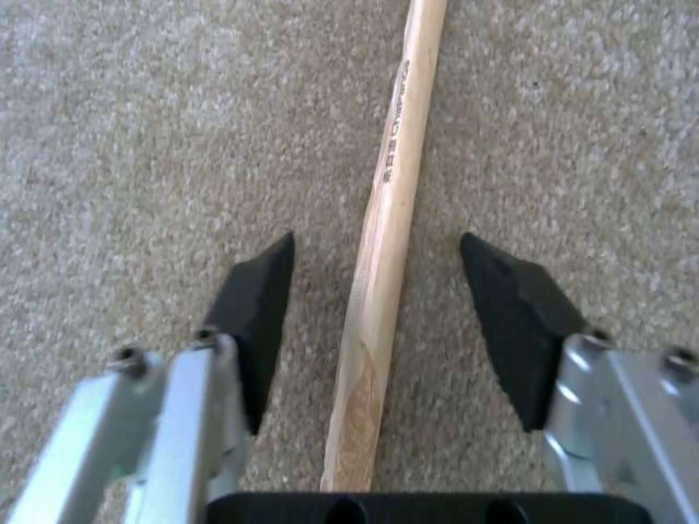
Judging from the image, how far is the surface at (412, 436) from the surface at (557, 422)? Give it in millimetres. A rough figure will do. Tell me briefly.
Around 43 mm, point to point.
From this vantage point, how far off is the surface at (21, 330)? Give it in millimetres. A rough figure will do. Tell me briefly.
It's roughly 136 mm from the lens.
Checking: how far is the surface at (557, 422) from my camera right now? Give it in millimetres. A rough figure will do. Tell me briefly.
79 mm, roughly.
